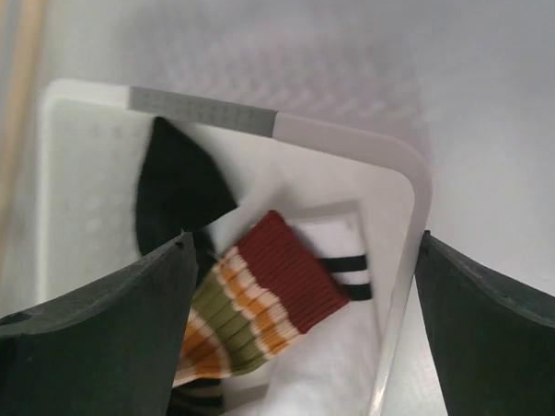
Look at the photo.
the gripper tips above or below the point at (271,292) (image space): Above.
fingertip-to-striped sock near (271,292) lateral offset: Left: 0.022 metres.
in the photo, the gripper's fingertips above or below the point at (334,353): Above.
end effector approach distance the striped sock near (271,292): 0.024 metres.
